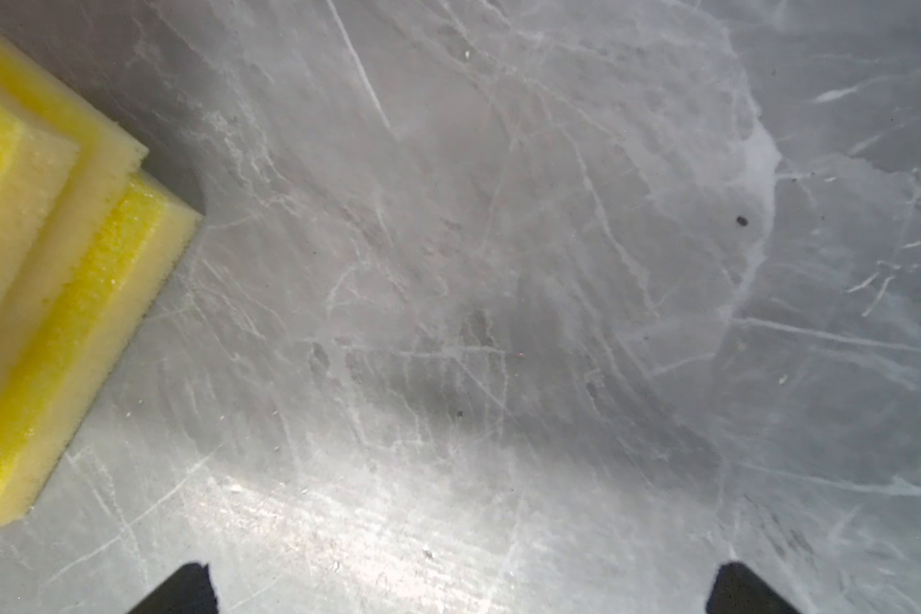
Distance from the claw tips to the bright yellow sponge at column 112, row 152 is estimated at 127 millimeters.
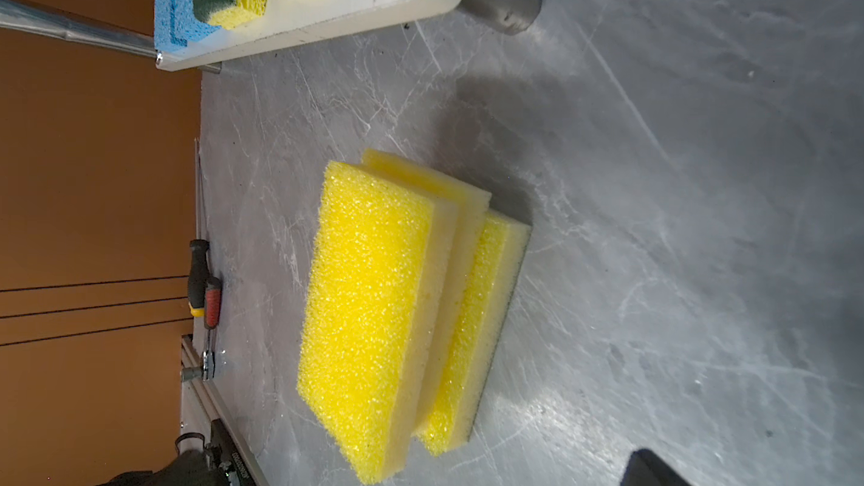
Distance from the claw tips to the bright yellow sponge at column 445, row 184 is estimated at 103 millimeters.
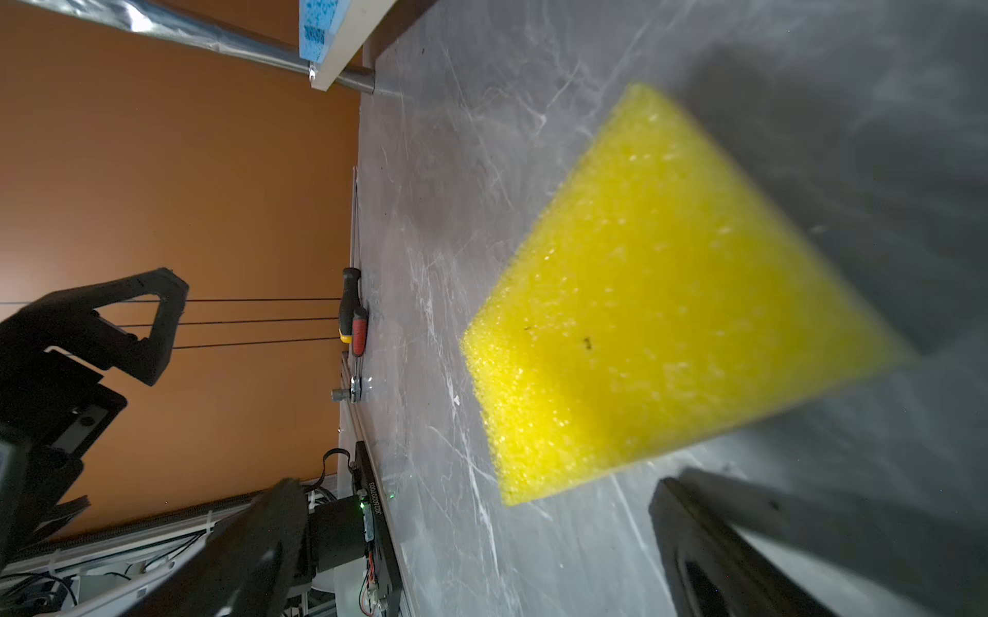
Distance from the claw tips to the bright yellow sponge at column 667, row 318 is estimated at 65 millimeters.
